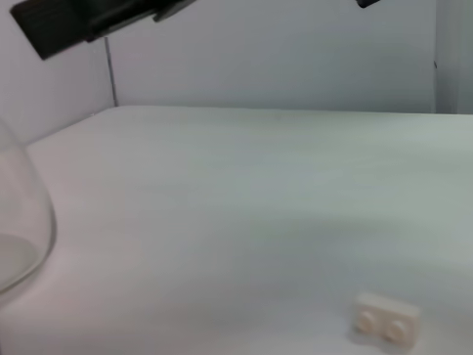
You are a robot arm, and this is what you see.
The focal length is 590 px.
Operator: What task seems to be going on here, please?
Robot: The robot or hand-held gripper seems to be about to pick up a small toy brick.
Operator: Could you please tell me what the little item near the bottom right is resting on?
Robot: A white tabletop
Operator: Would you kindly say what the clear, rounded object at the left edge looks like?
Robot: It looks like part of a clear glass or plastic container, such as a bowl or cup.
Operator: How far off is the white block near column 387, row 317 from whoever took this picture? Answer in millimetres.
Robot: 283
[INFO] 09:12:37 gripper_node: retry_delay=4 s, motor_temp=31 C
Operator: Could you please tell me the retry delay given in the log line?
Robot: 4 s
